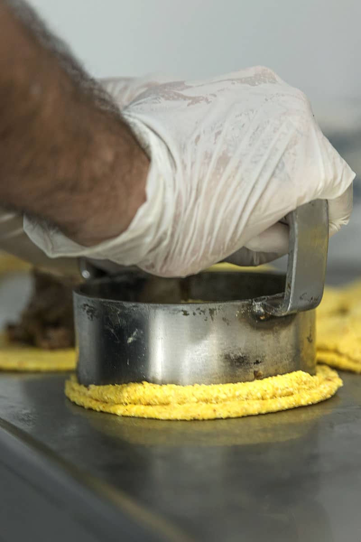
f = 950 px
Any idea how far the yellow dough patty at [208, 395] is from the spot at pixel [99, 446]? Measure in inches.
2.5 inches.
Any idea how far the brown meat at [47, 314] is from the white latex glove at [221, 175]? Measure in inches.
10.0 inches.
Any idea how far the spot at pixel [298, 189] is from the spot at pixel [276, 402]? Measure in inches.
4.2 inches.
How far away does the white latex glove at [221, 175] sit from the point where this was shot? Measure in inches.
17.5 inches.
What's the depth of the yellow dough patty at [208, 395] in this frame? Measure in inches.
18.4 inches.
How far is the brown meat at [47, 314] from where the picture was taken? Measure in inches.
26.0 inches.
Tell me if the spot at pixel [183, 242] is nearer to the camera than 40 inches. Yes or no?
Yes.
